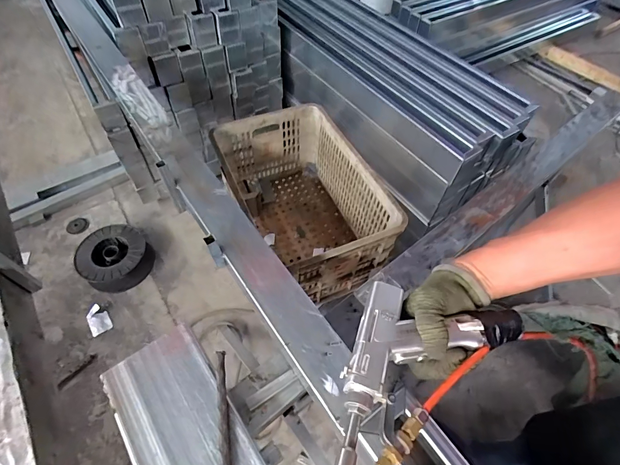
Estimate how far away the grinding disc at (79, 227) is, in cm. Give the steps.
Opposite edges: (66, 231), (88, 220)
Physical size ≈ 10.9 cm
Apparent size = sqrt((88 - 66)^2 + (231 - 220)^2) = 25 px
Focal length ≈ 340 px
Depth = focal length * physical size / apparent size = 340 * 10.9 / 25 = 148.2 cm
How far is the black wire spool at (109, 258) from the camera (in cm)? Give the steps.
Opposite edges: (73, 258), (155, 258)
Physical size ≈ 32.9 cm
Apparent size = 155 - 73 = 82 px
Depth = focal length * physical size / apparent size = 340 * 32.9 / 82 = 136.4 cm
